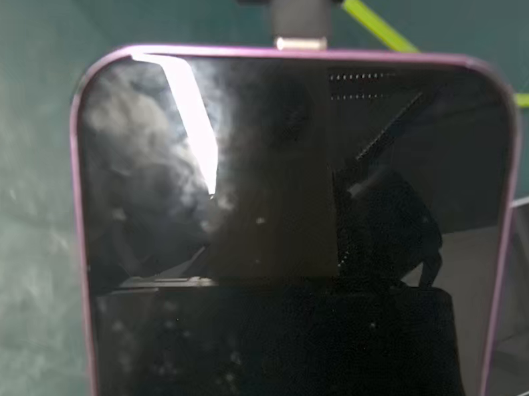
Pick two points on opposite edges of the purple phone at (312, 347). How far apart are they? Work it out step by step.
True span ≈ 7.4 cm
Edge pixels: (89, 347), (487, 347)
Span in the image = 487 − 89 = 398 px
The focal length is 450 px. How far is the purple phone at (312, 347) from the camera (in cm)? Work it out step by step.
Depth = focal length × true span ÷ span in the image = 450 × 7.4 ÷ 398 = 8.4 cm
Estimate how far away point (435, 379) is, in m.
0.085
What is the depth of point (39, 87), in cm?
14.4
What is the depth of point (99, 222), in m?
0.077
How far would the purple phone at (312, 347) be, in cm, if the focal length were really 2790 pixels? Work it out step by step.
Depth = focal length × true span ÷ span in the image = 2790 × 7.4 ÷ 398 = 51.9 cm
